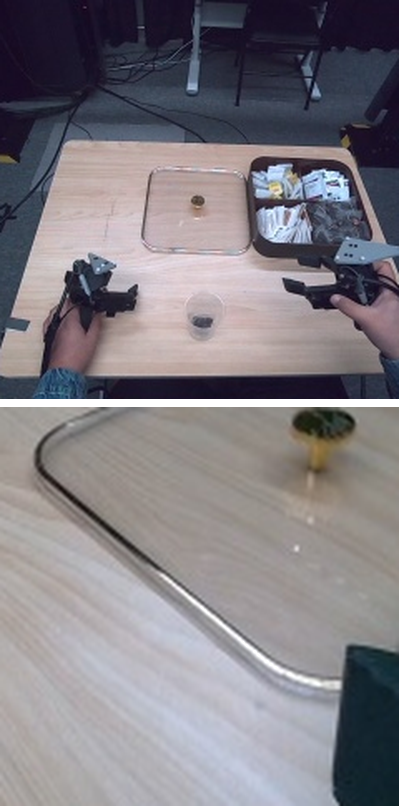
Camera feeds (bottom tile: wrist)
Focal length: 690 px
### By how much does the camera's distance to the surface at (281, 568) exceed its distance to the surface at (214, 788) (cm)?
8.6 centimeters

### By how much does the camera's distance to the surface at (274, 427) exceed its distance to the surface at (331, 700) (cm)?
14.4 centimeters

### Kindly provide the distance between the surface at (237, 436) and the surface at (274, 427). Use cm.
2.4 centimeters

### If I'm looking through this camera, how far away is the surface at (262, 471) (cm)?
39.4 centimeters

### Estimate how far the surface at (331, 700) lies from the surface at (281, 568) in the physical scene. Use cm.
8.0 centimeters

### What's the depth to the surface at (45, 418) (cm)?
43.7 centimeters

